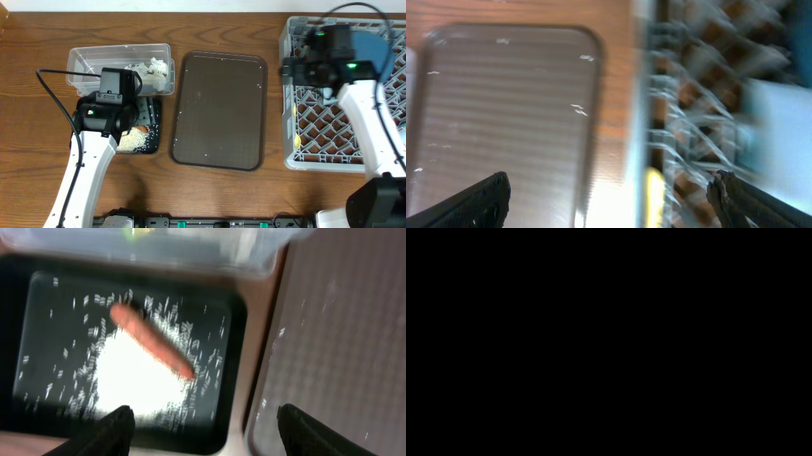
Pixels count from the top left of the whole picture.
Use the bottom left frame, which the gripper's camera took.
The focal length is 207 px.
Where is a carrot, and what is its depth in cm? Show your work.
Location: (150, 342)
Opposite edges: (112, 306), (194, 376)
Size in pixels = sqrt((194 - 112)^2 + (376 - 306)^2) = 108 px
True size: about 12.1 cm
Distance = focal length * true size / size in pixels = 207 * 12.1 / 108 = 23.2 cm
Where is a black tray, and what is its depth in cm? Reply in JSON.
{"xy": [38, 336], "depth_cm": 24.5}
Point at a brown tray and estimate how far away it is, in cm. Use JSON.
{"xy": [343, 336], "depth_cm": 26.7}
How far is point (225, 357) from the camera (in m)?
0.258
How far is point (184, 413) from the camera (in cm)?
25.6
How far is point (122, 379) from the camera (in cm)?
25.1
